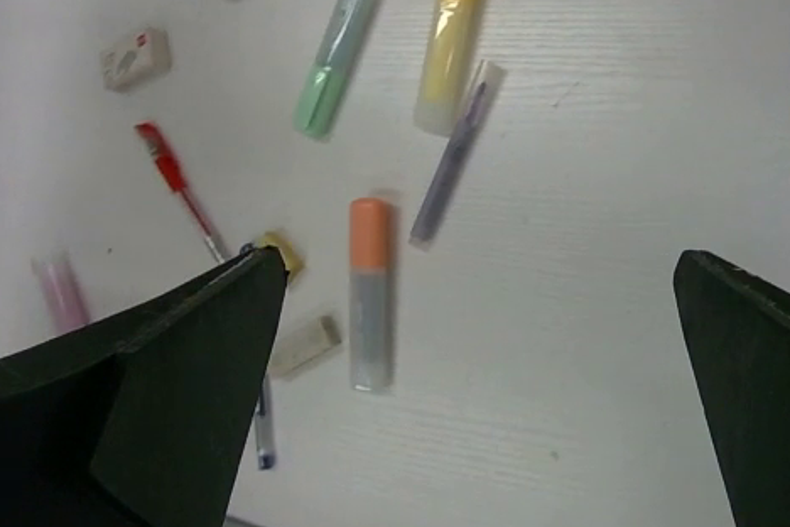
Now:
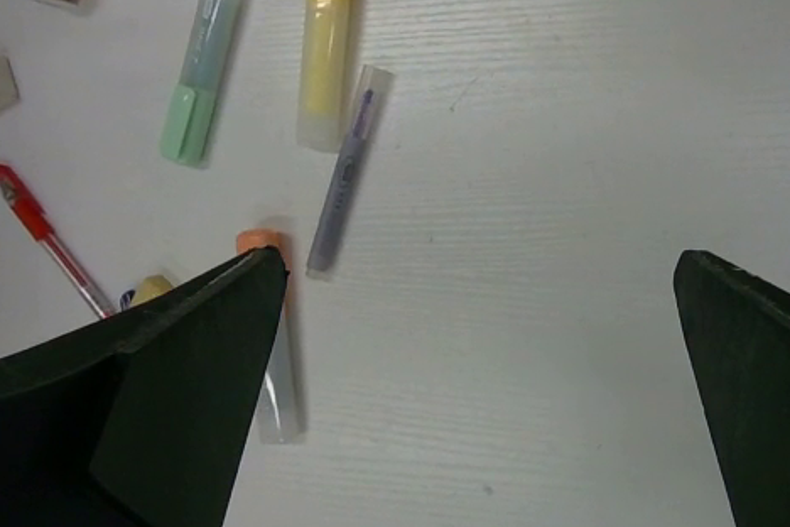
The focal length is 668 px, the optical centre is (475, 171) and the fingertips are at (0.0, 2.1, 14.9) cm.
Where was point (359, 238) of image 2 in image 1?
[459, 214]
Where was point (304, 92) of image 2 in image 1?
[424, 80]
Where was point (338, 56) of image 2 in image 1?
[458, 51]
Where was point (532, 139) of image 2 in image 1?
[626, 138]
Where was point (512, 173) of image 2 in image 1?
[605, 167]
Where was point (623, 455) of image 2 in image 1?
[684, 436]
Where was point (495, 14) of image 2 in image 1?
[603, 24]
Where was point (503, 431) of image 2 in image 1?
[575, 402]
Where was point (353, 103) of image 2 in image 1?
[467, 94]
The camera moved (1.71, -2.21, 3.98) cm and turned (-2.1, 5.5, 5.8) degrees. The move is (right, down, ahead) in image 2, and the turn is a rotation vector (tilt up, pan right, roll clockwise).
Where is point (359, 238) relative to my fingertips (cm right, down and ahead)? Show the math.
Same point in image 1: (459, 214)
Lens distortion: small
Without the rotation = (459, 214) rotated by (2.1, -5.5, -5.8) degrees = (398, 194)
Parallax in y = 194 − 238 = -44 px
Pixels from centre = 194 − 171 = 23 px
Depth = (focal length × move down − pixels from centre × move ahead) / parallax = (668 × (-2.21) − 23 × 3.98) / (-44) = (-1476.28 − 91.54) / (-44) = -1567.82 / (-44) = 35.6 cm
Right of the camera = (x − centre x) × depth / focal length = (359 − 475) × 35.6 / 668 = -6.2 cm
Down from the camera = (y − centre y) × depth / focal length = (238 − 171) × 35.6 / 668 = 3.6 cm
Offset = (right, down, depth) − fingertips = (-6.2, 3.6, 35.6) − (0.0, 2.1, 14.9) = (-6.2, 1.5, 20.7) cm
Between the fingers? no
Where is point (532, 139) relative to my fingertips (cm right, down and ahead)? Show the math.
Same point in image 1: (626, 138)
Lens distortion: small
Without the rotation = (626, 138) rotated by (2.1, -5.5, -5.8) degrees = (555, 102)
Parallax in y = 102 − 139 = -37 px
Pixels from centre = 102 − 171 = -69 px
Depth = (focal length × move down − pixels from centre × move ahead) / parallax = (668 × (-2.21) − (-69) × 3.98) / (-37) = (-1476.28 − (-274.62)) / (-37) = -1201.66 / (-37) = 32.5 cm
Right of the camera = (x − centre x) × depth / focal length = (532 − 475) × 32.5 / 668 = 2.8 cm
Down from the camera = (y − centre y) × depth / focal length = (139 − 171) × 32.5 / 668 = -1.6 cm
Offset = (right, down, depth) − fingertips = (2.8, -1.6, 32.5) − (0.0, 2.1, 14.9) = (2.8, -3.7, 17.6) cm
Between the fingers? no
